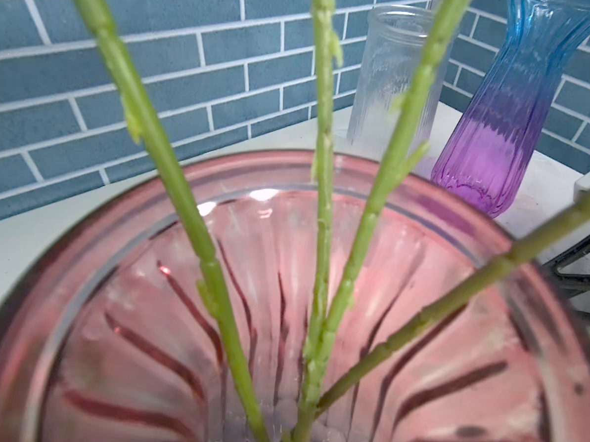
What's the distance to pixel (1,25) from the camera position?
about 34.5cm
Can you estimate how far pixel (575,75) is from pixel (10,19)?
about 73.4cm
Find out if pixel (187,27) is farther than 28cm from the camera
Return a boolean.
true
